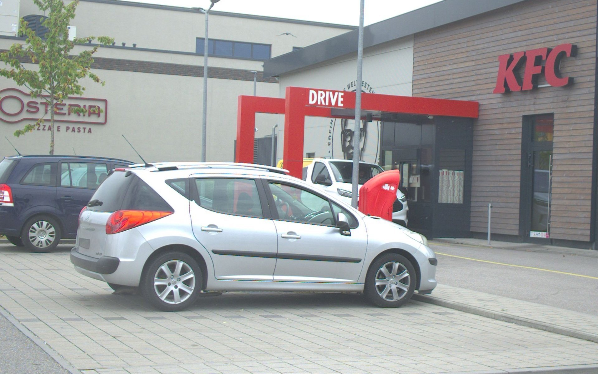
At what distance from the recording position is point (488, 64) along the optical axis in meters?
26.9

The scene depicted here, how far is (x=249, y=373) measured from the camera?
25.0 ft

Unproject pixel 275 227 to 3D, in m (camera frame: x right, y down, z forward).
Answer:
(-0.22, 0.46, 11.14)

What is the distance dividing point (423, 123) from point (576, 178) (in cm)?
516

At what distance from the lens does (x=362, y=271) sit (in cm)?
1158

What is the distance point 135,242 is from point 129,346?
6.81 ft

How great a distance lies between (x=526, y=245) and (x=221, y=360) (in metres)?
17.5

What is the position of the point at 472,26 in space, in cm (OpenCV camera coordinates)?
(454, -403, 2759)

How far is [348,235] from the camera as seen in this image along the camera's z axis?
11524mm

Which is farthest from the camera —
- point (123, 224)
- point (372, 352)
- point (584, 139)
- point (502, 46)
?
point (502, 46)

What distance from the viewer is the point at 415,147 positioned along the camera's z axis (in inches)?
1106

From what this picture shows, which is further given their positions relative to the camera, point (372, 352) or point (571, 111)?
point (571, 111)

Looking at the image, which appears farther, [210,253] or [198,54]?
[198,54]

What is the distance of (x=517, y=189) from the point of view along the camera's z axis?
25.5m

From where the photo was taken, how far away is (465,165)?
90.5ft

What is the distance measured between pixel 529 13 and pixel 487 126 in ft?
10.0

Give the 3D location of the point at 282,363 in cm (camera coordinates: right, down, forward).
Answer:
(-11, 137, 820)

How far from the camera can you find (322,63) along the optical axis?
36.0 metres

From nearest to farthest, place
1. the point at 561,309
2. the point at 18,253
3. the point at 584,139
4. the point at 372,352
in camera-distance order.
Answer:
the point at 372,352 → the point at 561,309 → the point at 18,253 → the point at 584,139

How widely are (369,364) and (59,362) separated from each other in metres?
2.30

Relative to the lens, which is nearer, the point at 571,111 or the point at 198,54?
the point at 571,111

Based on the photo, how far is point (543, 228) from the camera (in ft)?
91.9

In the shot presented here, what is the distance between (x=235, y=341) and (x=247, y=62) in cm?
4159
